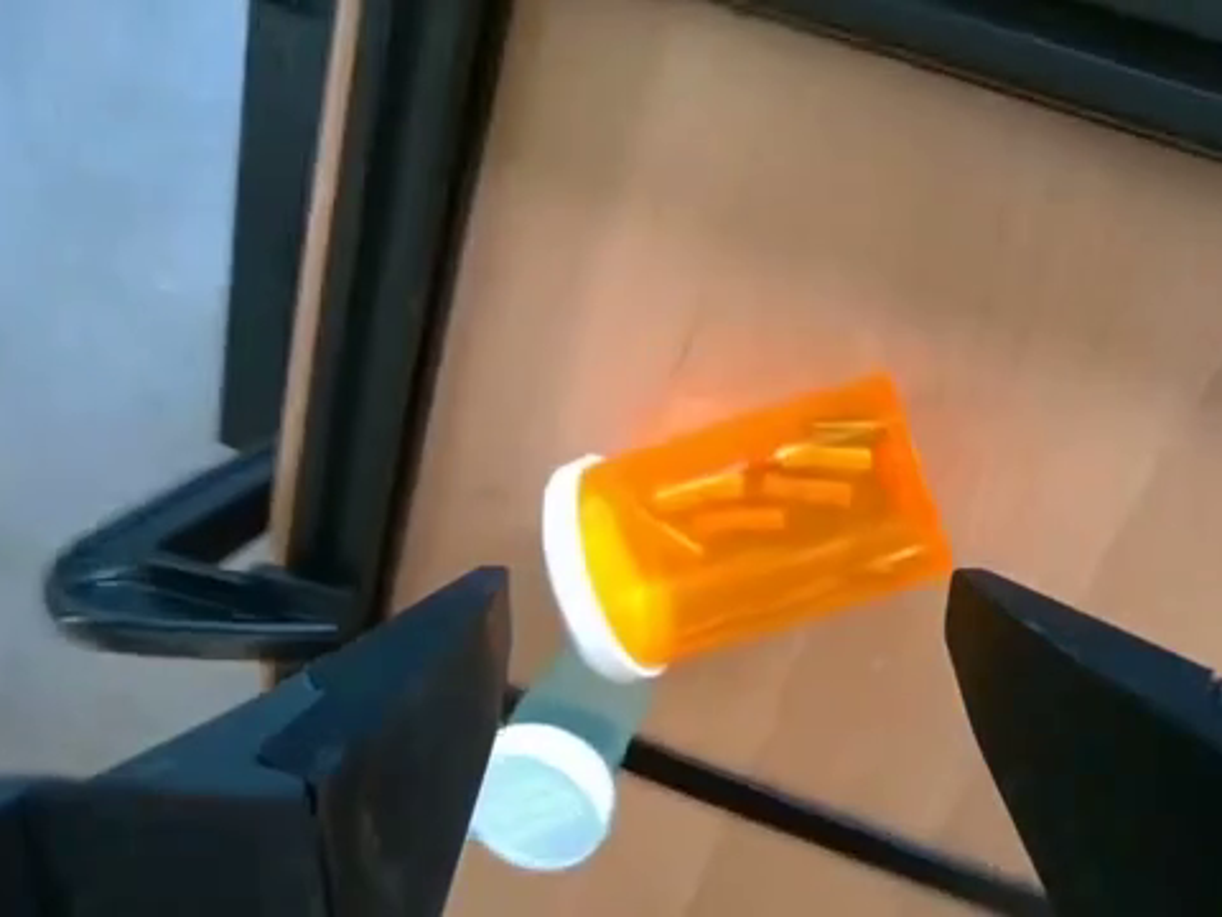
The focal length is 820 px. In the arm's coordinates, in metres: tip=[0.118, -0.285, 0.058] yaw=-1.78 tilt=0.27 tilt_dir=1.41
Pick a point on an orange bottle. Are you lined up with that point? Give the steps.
Orange bottle: pixel (749, 526)
Going straight down, the gripper lands at: (797, 431)
Offset right in the image ≈ -0.008 m
Offset up in the image ≈ -0.020 m
Image right, in the arm's axes = (cos(yaw), sin(yaw)) = (cos(-1.78), sin(-1.78)) = (-0.208, -0.978)
Image up, in the arm's axes = (-sin(yaw), cos(yaw)) = (0.978, -0.208)
Move = offset right · image right + offset up · image up = -0.008 · (-0.208, -0.978) + (-0.020) · (0.978, -0.208) = (-0.018, 0.012) m
Goal = tip + move = (0.118, -0.285) + (-0.018, 0.012) = (0.100, -0.273) m
Distance to move = √((-0.018)² + 0.012²) = 0.022 m
Lined up (within 0.02 m)? 0.022 ≥ 0.02, so no
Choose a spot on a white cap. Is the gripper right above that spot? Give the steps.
White cap: pixel (546, 803)
Going straight down, the gripper lands at: (797, 431)
Offset right in the image ≈ -0.034 m
Offset up in the image ≈ -0.054 m
Image right, in the arm's axes = (cos(yaw), sin(yaw)) = (cos(-1.78), sin(-1.78)) = (-0.208, -0.978)
Image up, in the arm's axes = (-sin(yaw), cos(yaw)) = (0.978, -0.208)
Move = offset right · image right + offset up · image up = -0.034 · (-0.208, -0.978) + (-0.054) · (0.978, -0.208) = (-0.046, 0.044) m
Goal = tip + move = (0.118, -0.285) + (-0.046, 0.044) = (0.072, -0.241) m
Distance to move = √((-0.046)² + 0.044²) = 0.064 m
Lined up (within 0.02 m)? 0.064 ≥ 0.02, so no
